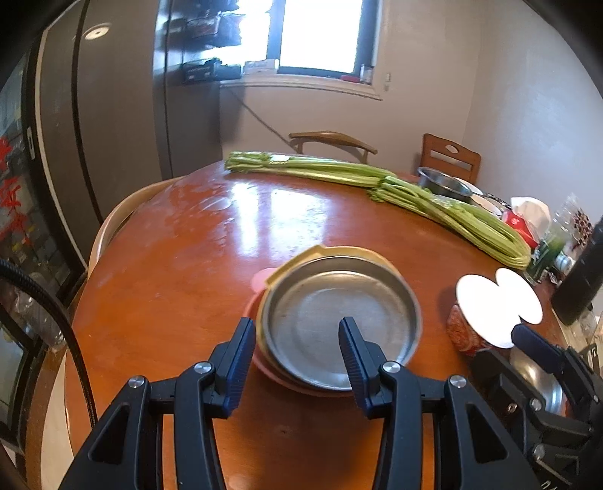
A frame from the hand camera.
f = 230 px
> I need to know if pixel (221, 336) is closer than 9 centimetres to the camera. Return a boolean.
False
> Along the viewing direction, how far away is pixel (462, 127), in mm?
Somewhere near 1030 millimetres.
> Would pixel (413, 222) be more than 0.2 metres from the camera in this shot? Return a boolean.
True
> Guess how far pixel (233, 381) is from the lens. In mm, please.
Roughly 76 millimetres from the viewpoint.
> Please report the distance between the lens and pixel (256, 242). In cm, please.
The camera is 32.5 centimetres from pixel (256, 242).
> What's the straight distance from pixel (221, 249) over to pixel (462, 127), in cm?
It comes to 163.1 centimetres.
